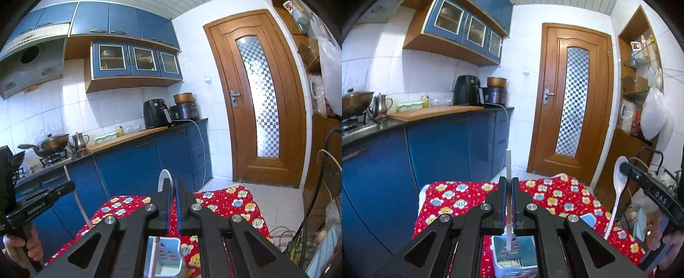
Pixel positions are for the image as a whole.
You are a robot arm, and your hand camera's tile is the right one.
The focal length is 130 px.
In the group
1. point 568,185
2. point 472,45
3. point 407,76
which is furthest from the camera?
point 472,45

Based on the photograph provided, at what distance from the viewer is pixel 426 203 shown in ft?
0.99

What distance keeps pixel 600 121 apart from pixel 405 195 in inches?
68.66

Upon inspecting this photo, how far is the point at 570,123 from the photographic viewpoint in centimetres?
134.3

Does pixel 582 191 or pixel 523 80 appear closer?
pixel 582 191

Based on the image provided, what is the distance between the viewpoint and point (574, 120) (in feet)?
4.34

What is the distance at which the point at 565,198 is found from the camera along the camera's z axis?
39.9cm

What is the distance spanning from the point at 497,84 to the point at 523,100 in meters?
0.36

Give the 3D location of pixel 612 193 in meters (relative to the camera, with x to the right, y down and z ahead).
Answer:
(0.906, 0.417, 0.854)

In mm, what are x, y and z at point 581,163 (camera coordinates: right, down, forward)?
(857, 205, 1405)

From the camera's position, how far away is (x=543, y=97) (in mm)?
1362

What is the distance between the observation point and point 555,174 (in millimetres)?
1561

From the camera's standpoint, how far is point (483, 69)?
1492 mm

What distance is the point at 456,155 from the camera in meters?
0.80

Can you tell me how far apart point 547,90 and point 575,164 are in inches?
36.19

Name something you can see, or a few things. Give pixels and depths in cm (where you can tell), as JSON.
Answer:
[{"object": "white spoon", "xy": [618, 184], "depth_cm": 14.8}, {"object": "wooden countertop", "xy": [434, 113], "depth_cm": 53.8}, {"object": "wooden door", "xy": [573, 102], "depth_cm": 126.9}, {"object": "red flowered tablecloth", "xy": [461, 199], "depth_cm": 36.1}, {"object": "light blue utensil holder", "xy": [513, 252]}, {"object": "flat metal utensil handle", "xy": [508, 164]}]

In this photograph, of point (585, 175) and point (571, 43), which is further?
point (585, 175)

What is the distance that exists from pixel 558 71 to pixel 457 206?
4.894ft
